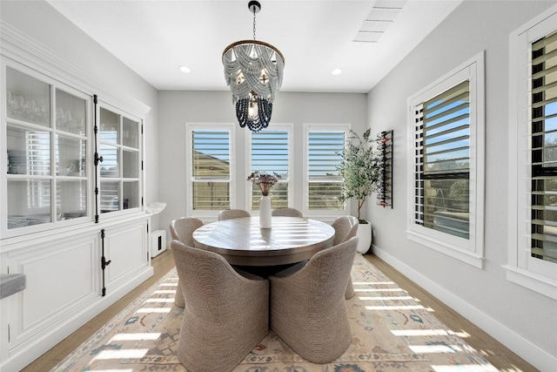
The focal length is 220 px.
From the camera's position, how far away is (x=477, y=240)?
1.90 m

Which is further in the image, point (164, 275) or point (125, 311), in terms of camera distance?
point (164, 275)

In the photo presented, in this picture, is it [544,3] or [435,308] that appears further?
[435,308]

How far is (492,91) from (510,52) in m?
0.27

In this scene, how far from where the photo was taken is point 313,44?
2.66m

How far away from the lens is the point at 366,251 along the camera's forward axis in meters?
3.75

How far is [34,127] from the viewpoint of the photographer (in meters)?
1.66

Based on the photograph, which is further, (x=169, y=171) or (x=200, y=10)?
(x=169, y=171)

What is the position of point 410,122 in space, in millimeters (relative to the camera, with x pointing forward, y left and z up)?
(2832, -1687, 813)

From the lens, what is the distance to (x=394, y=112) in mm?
3217

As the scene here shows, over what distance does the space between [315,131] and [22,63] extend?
3.56m

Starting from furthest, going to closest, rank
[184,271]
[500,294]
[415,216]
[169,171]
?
1. [169,171]
2. [415,216]
3. [500,294]
4. [184,271]

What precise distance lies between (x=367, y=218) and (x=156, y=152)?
3.98 m

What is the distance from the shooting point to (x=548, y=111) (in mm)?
1448

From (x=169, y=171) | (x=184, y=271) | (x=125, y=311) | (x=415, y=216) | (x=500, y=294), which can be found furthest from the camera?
(x=169, y=171)

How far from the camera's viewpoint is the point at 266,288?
5.36 feet

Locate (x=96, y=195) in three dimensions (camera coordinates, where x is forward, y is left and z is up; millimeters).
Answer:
(2156, 1776, -93)

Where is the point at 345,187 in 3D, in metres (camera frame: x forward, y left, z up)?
(3.82, -1.16, -0.03)

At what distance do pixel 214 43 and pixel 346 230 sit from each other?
262 cm

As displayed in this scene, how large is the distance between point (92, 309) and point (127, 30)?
9.29 feet

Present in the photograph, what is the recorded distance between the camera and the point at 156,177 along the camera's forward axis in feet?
12.8

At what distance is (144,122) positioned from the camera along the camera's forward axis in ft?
9.59

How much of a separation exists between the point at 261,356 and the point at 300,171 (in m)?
2.98
